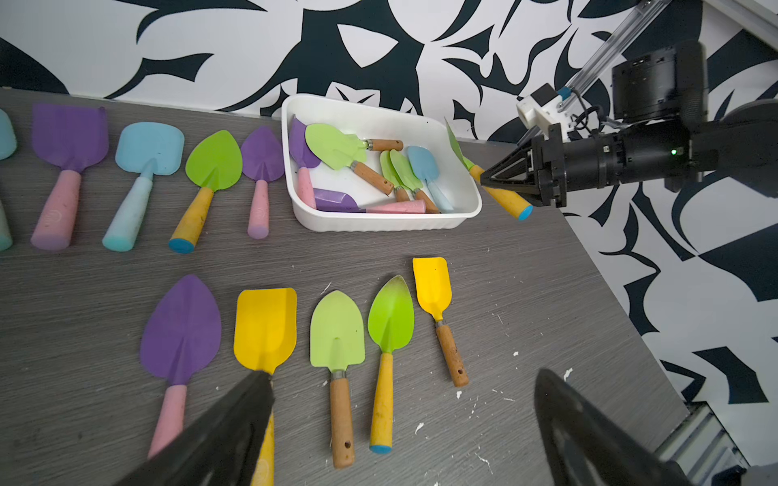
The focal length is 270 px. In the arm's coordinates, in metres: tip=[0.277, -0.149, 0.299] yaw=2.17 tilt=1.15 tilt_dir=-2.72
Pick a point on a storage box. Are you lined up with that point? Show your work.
Storage box: pixel (378, 220)
Where the gripper would land if lowered straight down: (305, 432)
Offset right in the image ≈ 0.052 m
Offset up in the image ≈ 0.249 m
Image right, in the arm's axes = (cos(yaw), sin(yaw)) = (cos(2.17), sin(2.17)) = (-0.564, 0.826)
Image up, in the arm's axes = (-sin(yaw), cos(yaw)) = (-0.826, -0.564)
Move = offset right × image right + offset up × image up = 0.052 × (-0.564, 0.826) + 0.249 × (-0.826, -0.564) = (-0.235, -0.097) m
Goal = tip + move = (0.277, -0.149) + (-0.235, -0.097) = (0.042, -0.246) m
Length of the move = √((-0.235)² + (-0.097)²) = 0.254 m
Lined up (within 0.02 m)? 0.254 ≥ 0.02, so no
